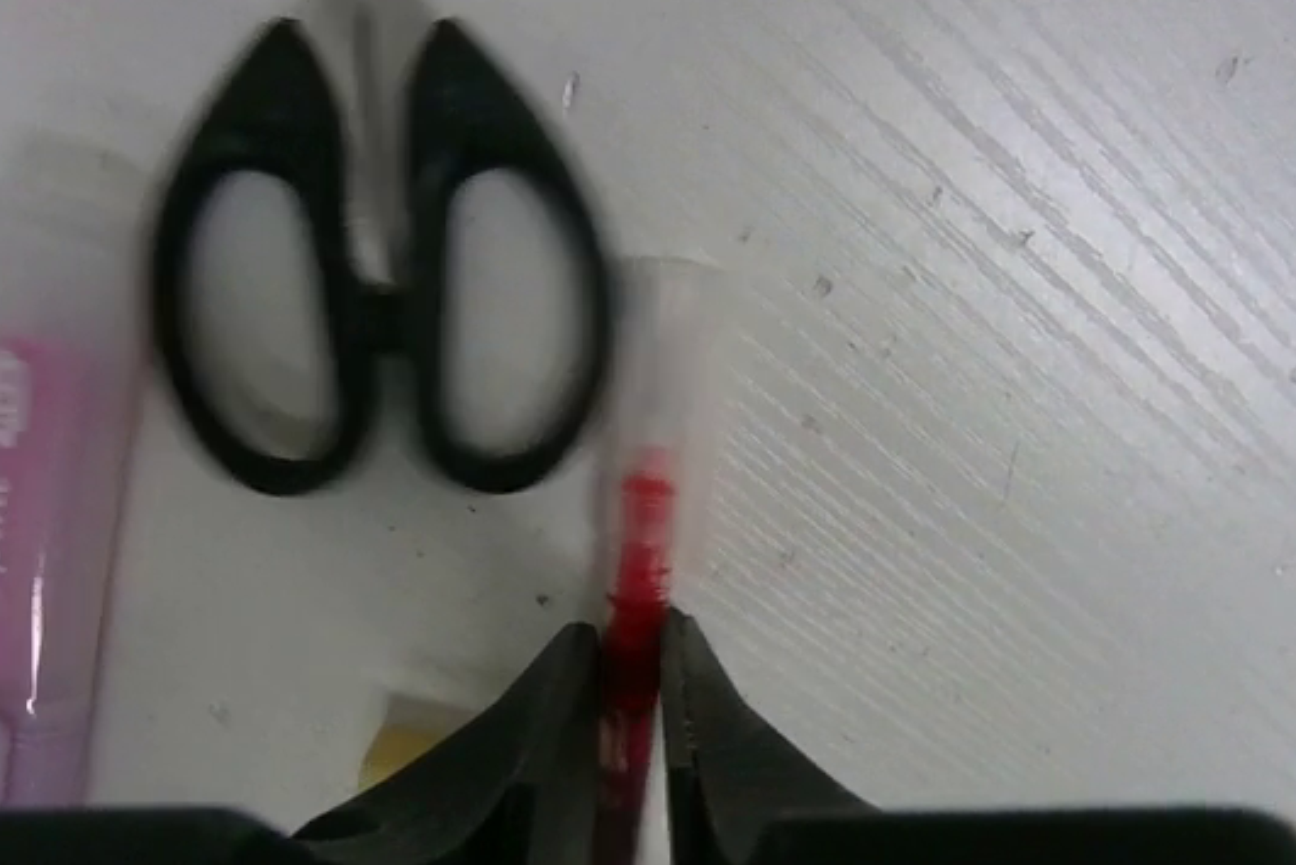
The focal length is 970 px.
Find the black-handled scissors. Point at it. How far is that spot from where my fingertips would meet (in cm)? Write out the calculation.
Where the fingertips would meet: at (631, 641), depth ≈ 14.9 cm
Black-handled scissors: at (274, 120), depth ≈ 12.4 cm
Forward = object depth − fingertip depth = 12.4 − 14.9 = -2.5 cm
Right of the fingertips ≈ -4.6 cm
Down from the fingertips ≈ -7.1 cm
Straight-line distance = √(forward² + right² + down²) = √((-2.5)² + (-4.6)² + (-7.1)²) = 8.8 cm
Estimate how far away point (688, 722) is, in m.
0.10
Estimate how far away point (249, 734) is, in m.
0.15
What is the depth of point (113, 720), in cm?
15.2
